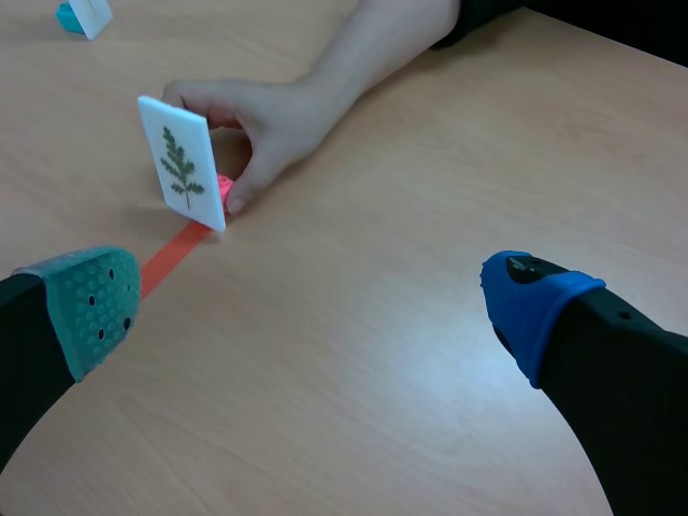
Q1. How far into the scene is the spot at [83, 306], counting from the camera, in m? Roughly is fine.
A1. 0.09 m

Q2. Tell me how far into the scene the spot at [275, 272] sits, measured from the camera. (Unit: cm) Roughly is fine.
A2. 33 cm

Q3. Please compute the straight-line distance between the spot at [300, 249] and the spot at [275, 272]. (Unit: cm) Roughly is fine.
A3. 3 cm

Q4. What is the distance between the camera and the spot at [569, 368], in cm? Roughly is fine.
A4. 9 cm

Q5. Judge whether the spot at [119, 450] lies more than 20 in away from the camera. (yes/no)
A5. no

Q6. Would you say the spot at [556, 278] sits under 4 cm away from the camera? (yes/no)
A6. no

